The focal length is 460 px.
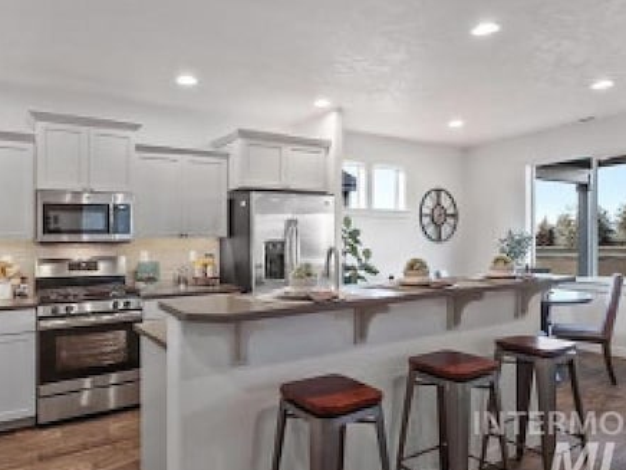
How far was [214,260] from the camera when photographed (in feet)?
16.4

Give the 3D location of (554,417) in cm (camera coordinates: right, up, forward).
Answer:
(131, -99, 254)

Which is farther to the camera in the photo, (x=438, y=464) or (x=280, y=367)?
(x=438, y=464)

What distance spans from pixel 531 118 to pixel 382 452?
4.95 m

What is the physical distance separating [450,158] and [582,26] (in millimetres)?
4092

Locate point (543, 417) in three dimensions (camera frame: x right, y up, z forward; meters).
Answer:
(1.25, -0.99, 2.55)

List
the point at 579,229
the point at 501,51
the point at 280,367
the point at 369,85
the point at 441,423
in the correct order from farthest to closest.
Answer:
the point at 579,229
the point at 369,85
the point at 501,51
the point at 441,423
the point at 280,367

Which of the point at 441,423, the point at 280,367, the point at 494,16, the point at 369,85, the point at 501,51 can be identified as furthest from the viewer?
the point at 369,85

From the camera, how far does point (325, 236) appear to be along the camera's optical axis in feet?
16.4

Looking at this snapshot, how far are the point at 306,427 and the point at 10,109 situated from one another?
3.90 meters

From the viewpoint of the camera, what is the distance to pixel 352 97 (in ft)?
15.3

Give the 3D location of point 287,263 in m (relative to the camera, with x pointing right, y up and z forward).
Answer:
(-0.26, -0.29, 4.70)

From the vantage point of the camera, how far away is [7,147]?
373 cm

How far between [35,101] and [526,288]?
4.45 metres

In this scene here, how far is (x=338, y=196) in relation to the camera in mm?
5213

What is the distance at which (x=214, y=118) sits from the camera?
17.0ft

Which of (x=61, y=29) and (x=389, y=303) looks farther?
(x=61, y=29)

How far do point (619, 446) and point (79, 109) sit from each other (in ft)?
17.3

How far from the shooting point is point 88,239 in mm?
4050

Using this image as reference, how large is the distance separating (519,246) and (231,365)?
4996 millimetres

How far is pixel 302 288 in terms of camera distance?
2.31 m

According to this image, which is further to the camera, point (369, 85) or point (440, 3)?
point (369, 85)

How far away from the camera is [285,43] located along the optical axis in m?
3.37
